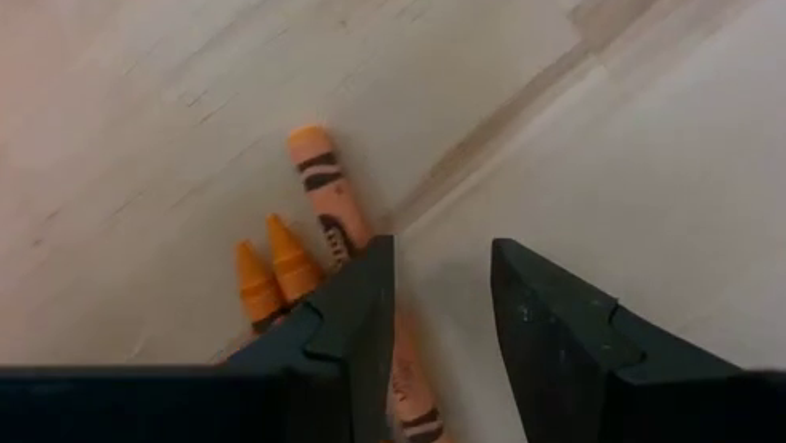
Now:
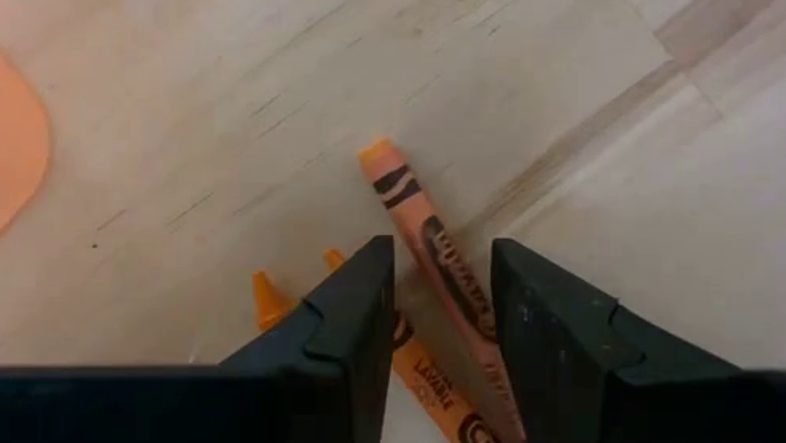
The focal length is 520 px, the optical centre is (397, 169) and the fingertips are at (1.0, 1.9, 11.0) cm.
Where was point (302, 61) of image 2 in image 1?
[231, 52]
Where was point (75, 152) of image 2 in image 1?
[9, 149]
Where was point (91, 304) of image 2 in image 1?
[36, 301]
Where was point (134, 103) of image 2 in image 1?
[65, 98]
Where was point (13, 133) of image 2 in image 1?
out of view
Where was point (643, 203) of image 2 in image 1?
[559, 180]
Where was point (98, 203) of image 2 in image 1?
[35, 200]
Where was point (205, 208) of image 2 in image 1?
[143, 200]
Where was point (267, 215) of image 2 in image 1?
[204, 204]
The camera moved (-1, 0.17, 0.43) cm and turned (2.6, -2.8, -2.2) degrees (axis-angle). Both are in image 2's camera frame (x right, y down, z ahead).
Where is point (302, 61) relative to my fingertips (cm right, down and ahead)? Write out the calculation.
Match in image 1: (231, 52)
Lens distortion: small
With the camera's turn undone = (231, 52) rotated by (-2.6, 2.8, 2.2) degrees = (264, 72)
Parallax in x = 264 − 302 = -38 px
Pixels from centre = 264 − 397 = -133 px
Depth = (focal length × move right − pixels from centre × move ahead) / parallax = (520 × (-1) − (-133) × 0.43) / (-38) = (-520 − (-57.19)) / (-38) = -462.81 / (-38) = 12.2 cm
Right of the camera = (x − centre x) × depth / focal length = (302 − 397) × 12.2 / 520 = -2.2 cm
Down from the camera = (y − centre y) × depth / focal length = (61 − 169) × 12.2 / 520 = -2.5 cm
From the fingertips = (right, down, depth) − fingertips = (-2.2, -2.5, 12.2) − (1.0, 1.9, 11.0) = (-3.2, -4.4, 1.2) cm
Is that point where the fingertips would close? no
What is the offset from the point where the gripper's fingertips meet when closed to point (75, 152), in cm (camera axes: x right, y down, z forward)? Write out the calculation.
Match in image 1: (9, 149)
Lens distortion: small
With the camera's turn undone = (9, 149) rotated by (-2.6, 2.8, 2.2) degrees = (48, 159)
Parallax in x = 48 − 75 = -27 px
Pixels from centre = 48 − 397 = -349 px
Depth = (focal length × move right − pixels from centre × move ahead) / parallax = (520 × (-1) − (-349) × 0.43) / (-27) = (-520 − (-150.07)) / (-27) = -369.93 / (-27) = 13.7 cm
Right of the camera = (x − centre x) × depth / focal length = (75 − 397) × 13.7 / 520 = -8.5 cm
Down from the camera = (y − centre y) × depth / focal length = (152 − 169) × 13.7 / 520 = -0.4 cm
From the fingertips = (right, down, depth) − fingertips = (-8.5, -0.4, 13.7) − (1.0, 1.9, 11.0) = (-9.5, -2.3, 2.7) cm
Is that point where the fingertips would close? no
